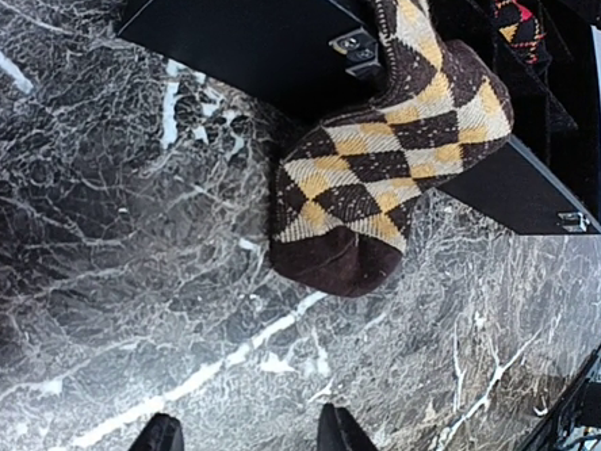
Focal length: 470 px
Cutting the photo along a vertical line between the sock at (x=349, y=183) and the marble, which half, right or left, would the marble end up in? left
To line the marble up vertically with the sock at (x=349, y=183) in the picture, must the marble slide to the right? yes
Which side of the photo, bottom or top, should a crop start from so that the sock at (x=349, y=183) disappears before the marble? top
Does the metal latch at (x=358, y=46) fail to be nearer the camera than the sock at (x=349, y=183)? no
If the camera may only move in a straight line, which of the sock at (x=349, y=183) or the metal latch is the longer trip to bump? the sock
